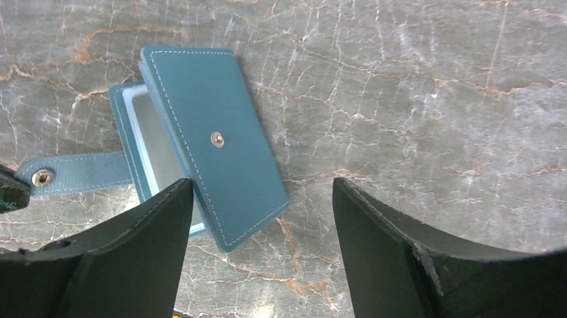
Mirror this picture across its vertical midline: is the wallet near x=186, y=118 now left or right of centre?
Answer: right
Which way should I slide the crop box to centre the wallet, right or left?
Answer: left
